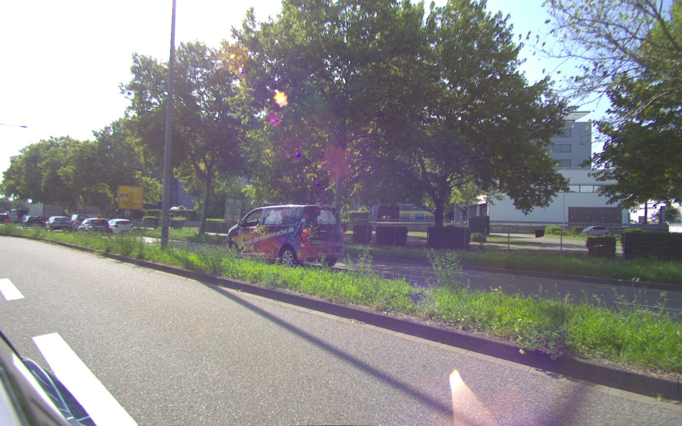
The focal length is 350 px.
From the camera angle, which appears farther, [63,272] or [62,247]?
[62,247]

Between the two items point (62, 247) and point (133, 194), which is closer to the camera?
point (62, 247)

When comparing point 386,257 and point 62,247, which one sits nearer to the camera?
point 386,257

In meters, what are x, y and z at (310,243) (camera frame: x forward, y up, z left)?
(9.66, -0.84, 0.70)

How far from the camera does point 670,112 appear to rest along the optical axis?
51.7ft

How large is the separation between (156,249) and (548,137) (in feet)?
71.6

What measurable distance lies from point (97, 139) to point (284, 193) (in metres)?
25.6

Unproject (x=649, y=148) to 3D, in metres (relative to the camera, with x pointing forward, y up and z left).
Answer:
(16.19, 2.82, -14.35)

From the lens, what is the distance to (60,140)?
6523 cm

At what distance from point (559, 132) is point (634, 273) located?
618 inches

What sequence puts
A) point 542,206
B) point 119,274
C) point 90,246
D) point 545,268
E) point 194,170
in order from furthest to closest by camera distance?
point 194,170, point 542,206, point 90,246, point 545,268, point 119,274

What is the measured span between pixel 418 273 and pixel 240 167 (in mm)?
18259

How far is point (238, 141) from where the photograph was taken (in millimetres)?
25983

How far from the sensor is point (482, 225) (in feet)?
151

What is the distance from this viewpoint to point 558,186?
70.3ft

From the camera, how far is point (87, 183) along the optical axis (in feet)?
138

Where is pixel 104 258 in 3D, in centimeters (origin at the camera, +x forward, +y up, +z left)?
(1289, -165, 841)

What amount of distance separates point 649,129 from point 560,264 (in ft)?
42.6

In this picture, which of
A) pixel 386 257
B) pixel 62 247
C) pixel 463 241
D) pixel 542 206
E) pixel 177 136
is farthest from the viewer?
pixel 177 136

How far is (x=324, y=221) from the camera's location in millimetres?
9626

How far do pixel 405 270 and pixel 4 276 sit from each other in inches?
431

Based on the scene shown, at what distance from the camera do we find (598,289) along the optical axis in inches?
328

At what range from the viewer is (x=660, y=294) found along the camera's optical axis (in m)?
7.80
